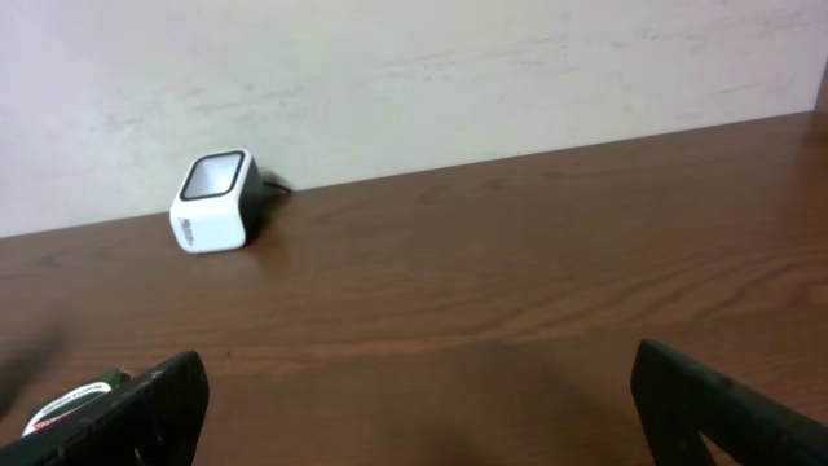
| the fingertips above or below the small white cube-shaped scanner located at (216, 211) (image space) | below |
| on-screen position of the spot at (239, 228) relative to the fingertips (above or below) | above |
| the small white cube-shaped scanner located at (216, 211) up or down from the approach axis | down |
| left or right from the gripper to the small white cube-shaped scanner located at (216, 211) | left |
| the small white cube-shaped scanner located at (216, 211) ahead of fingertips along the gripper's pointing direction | 0.368 m |
